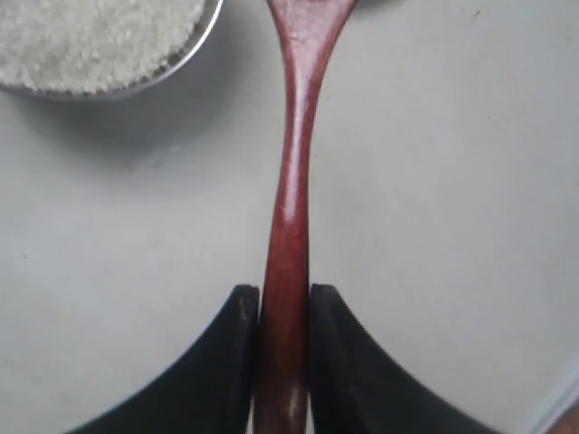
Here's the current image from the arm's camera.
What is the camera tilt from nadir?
around 31°

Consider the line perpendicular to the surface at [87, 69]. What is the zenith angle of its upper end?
around 7°

